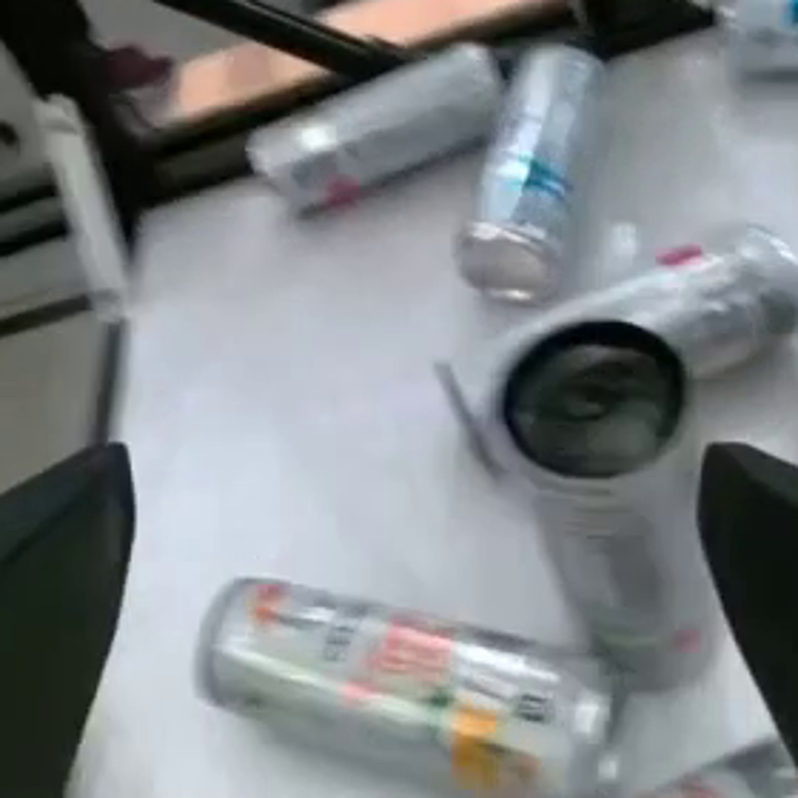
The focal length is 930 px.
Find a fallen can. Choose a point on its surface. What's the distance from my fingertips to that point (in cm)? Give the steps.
Where the fingertips would meet: at (420, 501), depth ≈ 10.9 cm
Fallen can: at (408, 671), depth ≈ 32.9 cm
Ahead = object depth - fingertip depth = 32.9 - 10.9 = 22.0 cm
Right of the fingertips ≈ 1.7 cm
Down from the fingertips ≈ 9.8 cm
Total distance = √(ahead² + right² + down²) = √(22.0² + 1.7² + 9.8²) = 24.1 cm
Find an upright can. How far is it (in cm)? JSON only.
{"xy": [611, 474], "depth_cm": 24.6}
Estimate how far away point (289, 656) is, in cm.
35.0
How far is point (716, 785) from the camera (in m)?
0.28
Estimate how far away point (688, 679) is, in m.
0.35
